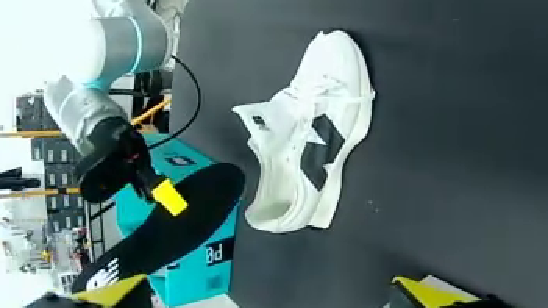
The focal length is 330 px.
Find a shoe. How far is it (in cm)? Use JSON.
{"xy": [306, 132], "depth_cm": 40.3}
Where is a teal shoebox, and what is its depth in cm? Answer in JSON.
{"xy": [202, 275], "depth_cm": 66.2}
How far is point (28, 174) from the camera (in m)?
2.326
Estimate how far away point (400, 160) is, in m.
0.389
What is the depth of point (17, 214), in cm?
262.2
